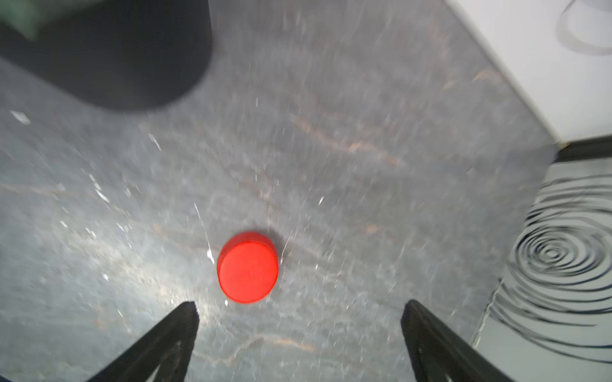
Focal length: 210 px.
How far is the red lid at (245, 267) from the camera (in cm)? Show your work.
Actual span ≈ 6.4 cm
Edge pixels: (217, 271), (278, 264)
Span in the image = √((278 - 217)² + (271 - 264)²) = 61 px
Depth = focal length × actual span / span in the image = 210 × 6.4 / 61 = 22.0 cm
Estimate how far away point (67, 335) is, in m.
0.213
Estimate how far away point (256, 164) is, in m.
0.267
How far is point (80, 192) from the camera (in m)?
0.218
